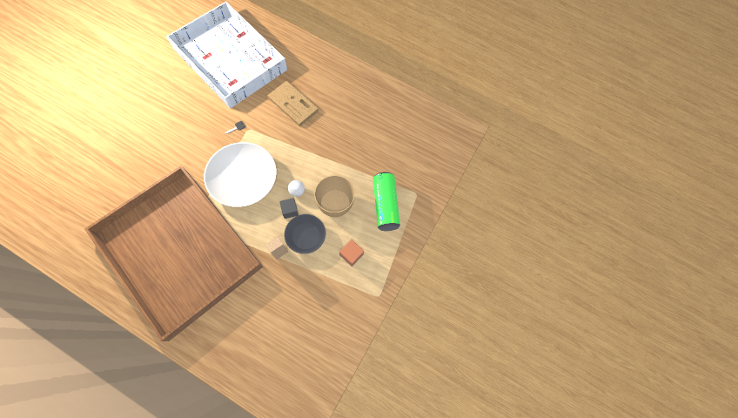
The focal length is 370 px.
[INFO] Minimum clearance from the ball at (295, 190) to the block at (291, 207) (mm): 10
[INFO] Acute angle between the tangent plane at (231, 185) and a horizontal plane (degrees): 0
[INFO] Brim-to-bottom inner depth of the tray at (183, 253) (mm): 32
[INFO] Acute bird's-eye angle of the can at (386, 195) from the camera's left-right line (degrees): 85
